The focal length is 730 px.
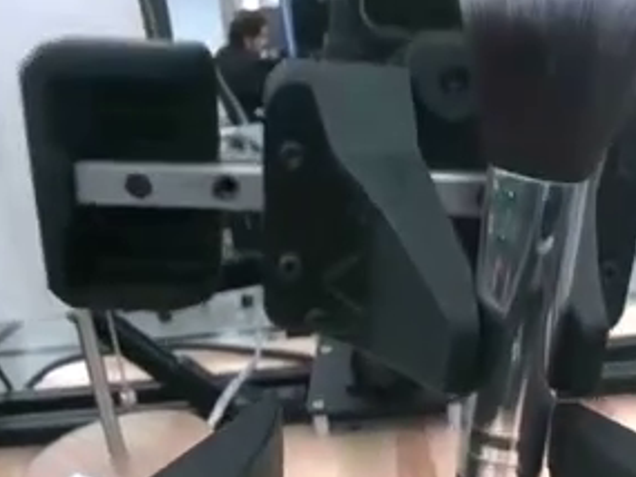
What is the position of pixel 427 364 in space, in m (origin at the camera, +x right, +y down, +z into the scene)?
(0.017, 0.019, 0.108)

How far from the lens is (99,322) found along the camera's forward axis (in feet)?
1.671

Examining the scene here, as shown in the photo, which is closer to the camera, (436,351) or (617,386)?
(436,351)

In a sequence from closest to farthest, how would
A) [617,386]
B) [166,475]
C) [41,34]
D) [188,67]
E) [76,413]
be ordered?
[166,475]
[188,67]
[41,34]
[617,386]
[76,413]

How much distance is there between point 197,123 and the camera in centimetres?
16.9

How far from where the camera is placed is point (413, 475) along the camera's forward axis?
19.49 inches

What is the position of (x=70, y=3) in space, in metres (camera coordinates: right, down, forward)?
(-0.128, -0.121, 0.391)

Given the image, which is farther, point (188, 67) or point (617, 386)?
point (617, 386)

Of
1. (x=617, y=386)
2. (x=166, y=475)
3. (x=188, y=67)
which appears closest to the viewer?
(x=166, y=475)

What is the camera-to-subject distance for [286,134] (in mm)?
155

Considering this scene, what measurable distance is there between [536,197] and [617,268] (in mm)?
97

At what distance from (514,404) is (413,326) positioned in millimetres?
20

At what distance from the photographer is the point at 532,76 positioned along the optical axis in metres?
0.084

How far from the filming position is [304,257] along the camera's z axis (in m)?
0.160

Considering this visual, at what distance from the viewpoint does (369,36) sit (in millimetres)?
187

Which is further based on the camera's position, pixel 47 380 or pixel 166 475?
pixel 47 380

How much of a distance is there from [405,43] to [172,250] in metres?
0.077

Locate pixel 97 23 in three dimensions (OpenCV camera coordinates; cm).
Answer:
(-11.7, -11.4, 40.2)

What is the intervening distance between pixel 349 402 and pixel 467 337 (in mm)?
489

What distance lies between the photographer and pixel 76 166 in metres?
0.175

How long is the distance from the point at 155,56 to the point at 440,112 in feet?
0.212

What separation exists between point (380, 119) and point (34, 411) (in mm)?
596

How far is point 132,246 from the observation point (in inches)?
7.09
